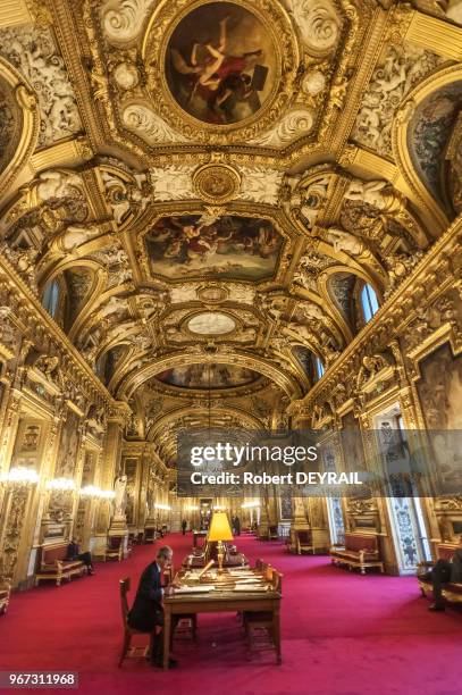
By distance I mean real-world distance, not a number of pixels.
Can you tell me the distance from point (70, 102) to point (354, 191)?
19.8ft

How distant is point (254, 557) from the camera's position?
16.6 m

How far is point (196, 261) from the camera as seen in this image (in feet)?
42.8

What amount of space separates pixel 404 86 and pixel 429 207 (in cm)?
221

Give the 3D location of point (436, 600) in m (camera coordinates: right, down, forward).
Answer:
(3.30, 4.06, 6.46)

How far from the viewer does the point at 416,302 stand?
869cm

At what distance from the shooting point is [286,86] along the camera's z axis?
7.51 metres

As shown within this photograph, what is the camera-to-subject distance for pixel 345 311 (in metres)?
13.2

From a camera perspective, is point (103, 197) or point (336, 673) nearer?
point (336, 673)

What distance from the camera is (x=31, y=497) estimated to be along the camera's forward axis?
977 centimetres

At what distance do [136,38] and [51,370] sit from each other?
7678 millimetres

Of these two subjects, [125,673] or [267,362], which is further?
[267,362]

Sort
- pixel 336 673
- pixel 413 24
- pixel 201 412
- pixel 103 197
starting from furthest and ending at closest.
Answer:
pixel 201 412
pixel 103 197
pixel 413 24
pixel 336 673

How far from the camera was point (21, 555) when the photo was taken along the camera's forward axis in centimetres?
918

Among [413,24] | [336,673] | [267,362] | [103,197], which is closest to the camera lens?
[336,673]

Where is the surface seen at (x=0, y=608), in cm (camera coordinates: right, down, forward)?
(-390, 441, 680)

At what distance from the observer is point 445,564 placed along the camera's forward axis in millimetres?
6605

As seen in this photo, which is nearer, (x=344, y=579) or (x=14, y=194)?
(x=14, y=194)

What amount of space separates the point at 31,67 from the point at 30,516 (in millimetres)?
9285

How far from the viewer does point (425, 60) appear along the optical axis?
6734mm

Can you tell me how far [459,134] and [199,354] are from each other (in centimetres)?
1462

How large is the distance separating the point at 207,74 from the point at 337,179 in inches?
139

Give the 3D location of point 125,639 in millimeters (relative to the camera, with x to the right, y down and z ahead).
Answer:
(-1199, 3319, 4559)
